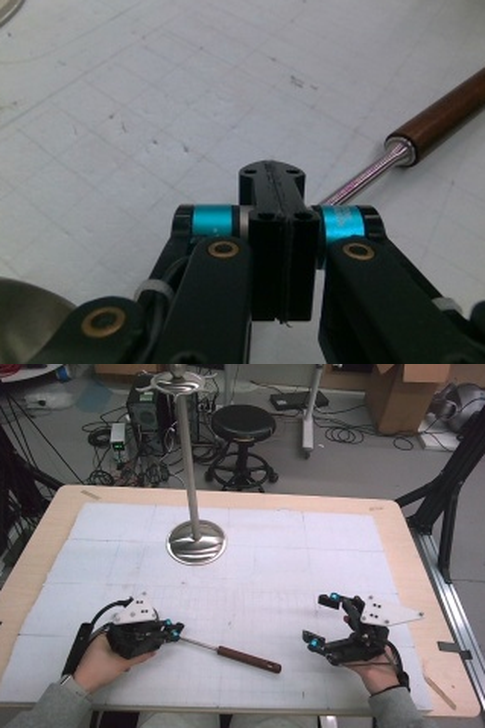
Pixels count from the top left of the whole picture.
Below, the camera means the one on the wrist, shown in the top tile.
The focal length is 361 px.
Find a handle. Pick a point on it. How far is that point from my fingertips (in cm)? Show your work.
Where the fingertips would meet: at (263, 199), depth ~ 11.4 cm
Handle: at (466, 101), depth ~ 17.7 cm
Forward = object depth - fingertip depth = 17.7 - 11.4 = 6.3 cm
Right of the fingertips ~ 10.6 cm
Down from the fingertips ~ -4.4 cm
Straight-line distance = sqrt(forward**2 + right**2 + down**2) = sqrt(6.3**2 + 10.6**2 + (-4.4)**2) = 13.1 cm
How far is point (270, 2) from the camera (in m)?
0.237
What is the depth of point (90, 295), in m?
0.119
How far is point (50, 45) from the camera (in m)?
0.191
